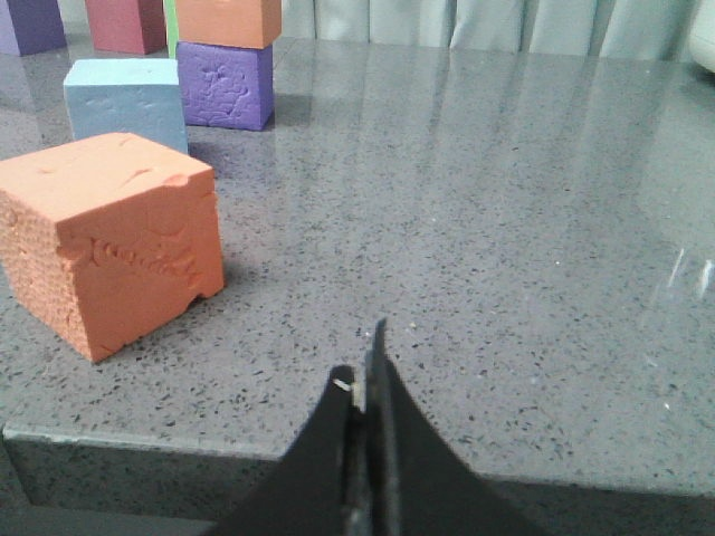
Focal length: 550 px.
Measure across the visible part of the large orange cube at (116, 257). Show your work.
True size ≈ 8.6 cm
Endpoints: (86, 139), (138, 338)
Size in the image = √((138 - 86)² + (338 - 139)²) = 206 px
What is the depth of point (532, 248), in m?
0.29
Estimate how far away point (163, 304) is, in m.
0.22
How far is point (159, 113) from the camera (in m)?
0.31
